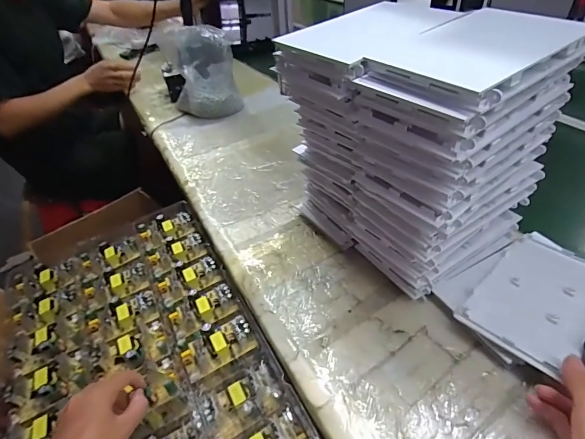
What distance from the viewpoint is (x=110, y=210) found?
1112mm

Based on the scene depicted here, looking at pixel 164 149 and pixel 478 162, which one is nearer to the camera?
pixel 478 162

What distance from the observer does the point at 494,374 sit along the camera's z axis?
1.353 feet

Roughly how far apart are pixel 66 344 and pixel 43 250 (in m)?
0.555

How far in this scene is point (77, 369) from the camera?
0.511m

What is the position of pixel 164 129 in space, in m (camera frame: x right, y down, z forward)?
(-0.335, -0.236, 0.944)

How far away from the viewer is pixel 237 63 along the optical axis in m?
1.143

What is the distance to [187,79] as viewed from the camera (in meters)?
0.883

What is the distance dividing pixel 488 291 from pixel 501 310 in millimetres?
29

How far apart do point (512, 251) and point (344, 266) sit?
0.767ft

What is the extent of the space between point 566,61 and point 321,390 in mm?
418

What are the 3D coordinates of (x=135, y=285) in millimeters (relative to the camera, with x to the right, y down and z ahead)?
(-270, 113, 619)

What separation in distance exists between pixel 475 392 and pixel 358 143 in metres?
0.307

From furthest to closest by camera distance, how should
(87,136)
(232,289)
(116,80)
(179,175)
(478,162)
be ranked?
(87,136) > (116,80) > (179,175) > (232,289) > (478,162)

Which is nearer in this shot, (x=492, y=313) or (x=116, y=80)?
(x=492, y=313)

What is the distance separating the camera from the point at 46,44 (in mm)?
1149

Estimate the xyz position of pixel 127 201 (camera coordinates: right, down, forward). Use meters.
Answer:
(-0.529, -0.058, 1.151)

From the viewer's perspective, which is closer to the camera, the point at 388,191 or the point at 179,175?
the point at 388,191

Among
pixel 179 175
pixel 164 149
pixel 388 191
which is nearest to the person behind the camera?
pixel 388 191

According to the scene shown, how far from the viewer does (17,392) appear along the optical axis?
0.494 metres

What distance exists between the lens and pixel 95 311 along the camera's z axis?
0.579m

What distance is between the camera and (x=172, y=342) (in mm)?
528

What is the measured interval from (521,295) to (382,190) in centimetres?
22.9
